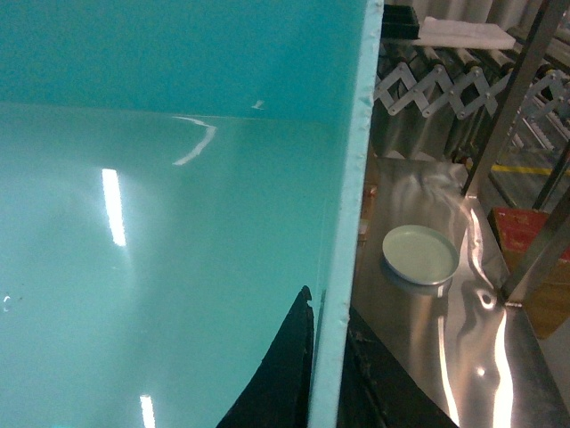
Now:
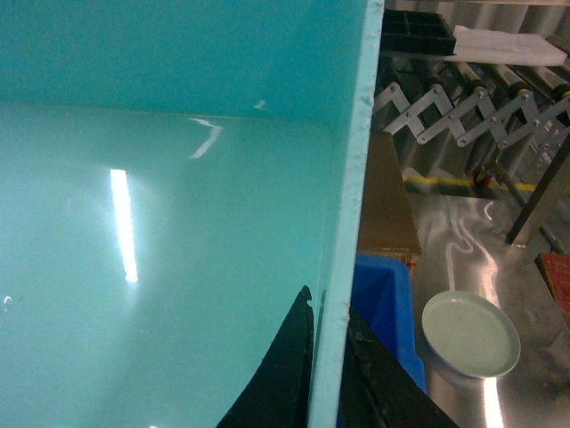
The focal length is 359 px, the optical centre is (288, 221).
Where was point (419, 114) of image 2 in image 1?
[388, 89]
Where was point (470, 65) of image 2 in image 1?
[435, 49]
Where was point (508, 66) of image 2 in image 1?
[466, 49]
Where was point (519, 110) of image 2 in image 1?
[472, 84]
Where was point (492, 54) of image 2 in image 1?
[452, 39]
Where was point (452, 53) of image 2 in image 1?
[417, 38]
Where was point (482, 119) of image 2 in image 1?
[442, 93]
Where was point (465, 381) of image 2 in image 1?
[415, 288]
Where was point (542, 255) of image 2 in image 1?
[495, 208]
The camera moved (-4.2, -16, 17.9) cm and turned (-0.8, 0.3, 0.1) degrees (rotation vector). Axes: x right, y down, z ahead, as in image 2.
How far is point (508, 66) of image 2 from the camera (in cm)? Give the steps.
Match in image 1: (466, 49)
Lens distortion: small
Without the rotation = (466, 49) rotated by (0.8, -0.3, -0.1) degrees = (465, 43)
Disparity in x = 465 - 508 = -43 px
Pixels from centre = 465 - 288 = 177 px
Depth = (focal length × move right - pixels from centre × move ahead) / disparity = (359 × (-4.2) - 177 × 17.9) / (-43) = (-1507.8 - 3168.3) / (-43) = -4676.1 / (-43) = 108.7 cm
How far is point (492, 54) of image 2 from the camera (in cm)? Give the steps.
Match in image 1: (452, 39)
Lens distortion: small
Without the rotation = (452, 39) rotated by (0.8, -0.3, -0.1) degrees = (451, 33)
Disparity in x = 451 - 492 = -41 px
Pixels from centre = 451 - 288 = 163 px
Depth = (focal length × move right - pixels from centre × move ahead) / disparity = (359 × (-4.2) - 163 × 17.9) / (-41) = (-1507.8 - 2917.7) / (-41) = -4425.5 / (-41) = 107.9 cm
